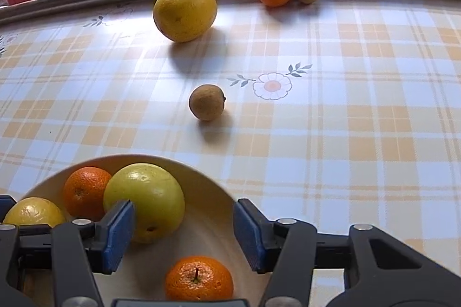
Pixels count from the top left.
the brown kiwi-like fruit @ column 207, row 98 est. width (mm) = 26
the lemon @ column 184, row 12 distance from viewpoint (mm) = 299
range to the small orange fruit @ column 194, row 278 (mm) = 160
